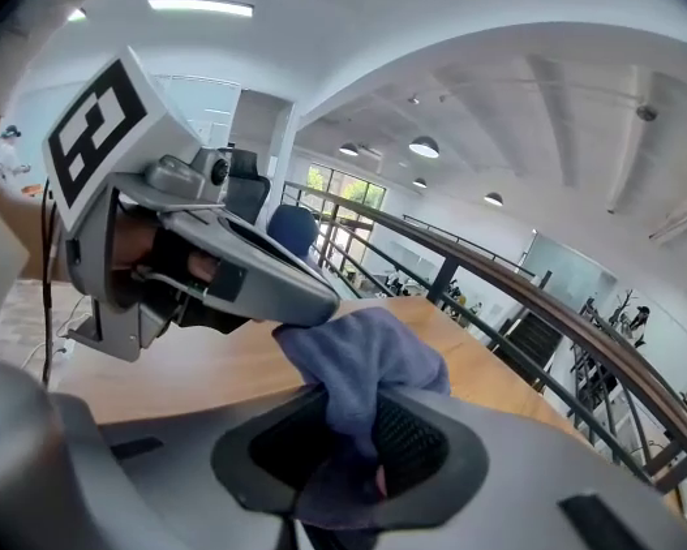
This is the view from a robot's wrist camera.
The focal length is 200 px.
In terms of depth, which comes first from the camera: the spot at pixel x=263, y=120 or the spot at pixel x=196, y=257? the spot at pixel x=196, y=257
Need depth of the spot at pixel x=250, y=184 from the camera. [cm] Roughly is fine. 113 cm
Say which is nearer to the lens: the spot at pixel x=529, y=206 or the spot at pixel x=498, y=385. the spot at pixel x=498, y=385
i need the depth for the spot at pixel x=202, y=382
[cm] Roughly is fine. 24 cm
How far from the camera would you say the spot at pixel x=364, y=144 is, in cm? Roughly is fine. 533 cm
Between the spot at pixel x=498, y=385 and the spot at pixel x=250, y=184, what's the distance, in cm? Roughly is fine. 150 cm
